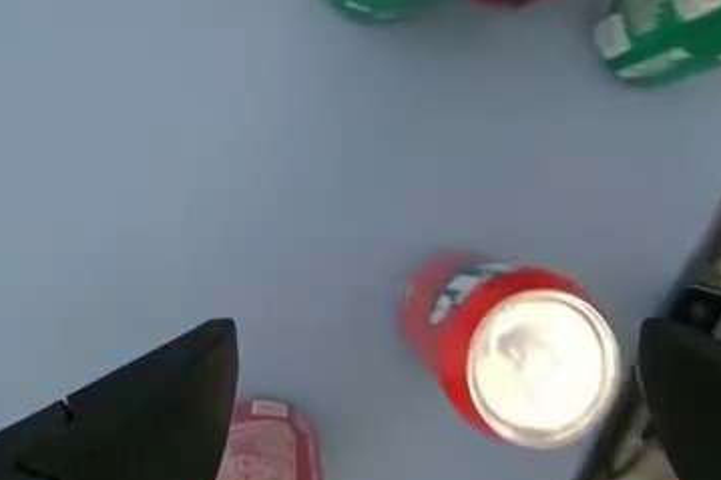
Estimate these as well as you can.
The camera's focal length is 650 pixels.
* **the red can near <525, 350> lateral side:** Right.
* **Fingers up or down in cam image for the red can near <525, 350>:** Down.
